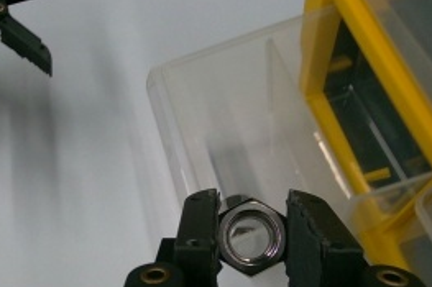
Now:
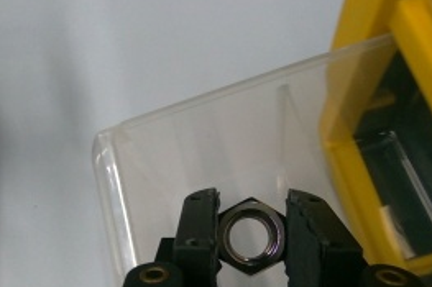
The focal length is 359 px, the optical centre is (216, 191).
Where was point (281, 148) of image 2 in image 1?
[273, 99]
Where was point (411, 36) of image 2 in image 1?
[345, 1]
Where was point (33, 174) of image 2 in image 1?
[84, 134]
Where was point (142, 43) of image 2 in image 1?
[167, 40]
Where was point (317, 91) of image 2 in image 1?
[294, 47]
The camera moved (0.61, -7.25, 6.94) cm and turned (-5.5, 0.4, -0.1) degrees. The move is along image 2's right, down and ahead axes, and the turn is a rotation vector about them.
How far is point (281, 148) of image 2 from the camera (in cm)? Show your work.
Match in image 1: (273, 99)
Lens distortion: small
With the camera's turn undone = (273, 99) rotated by (5.5, -0.4, 0.1) degrees = (272, 61)
Shift in y = 61 - 148 = -87 px
Pixels from centre = 61 - 191 = -130 px
Depth = (focal length * move down - pixels from centre * move ahead) / shift = (359 * (-7.25) - (-130) * 6.94) / (-87) = (-2602.75 - (-902.2)) / (-87) = -1700.55 / (-87) = 19.5 cm
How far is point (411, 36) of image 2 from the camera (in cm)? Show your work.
Match in image 1: (345, 1)
Lens distortion: small
With the camera's turn undone = (345, 1) rotated by (5.5, -0.4, 0.1) degrees = (350, -45)
Shift in y = -45 - 36 = -81 px
Pixels from centre = -45 - 191 = -236 px
Depth = (focal length * move down - pixels from centre * move ahead) / shift = (359 * (-7.25) - (-236) * 6.94) / (-81) = (-2602.75 - (-1637.84)) / (-81) = -964.91 / (-81) = 11.9 cm
